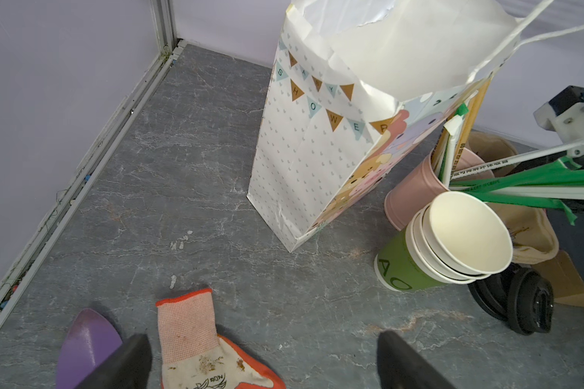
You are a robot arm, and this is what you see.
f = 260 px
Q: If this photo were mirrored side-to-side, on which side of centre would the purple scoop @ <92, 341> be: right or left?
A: right
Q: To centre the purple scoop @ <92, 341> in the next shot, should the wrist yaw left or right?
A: left
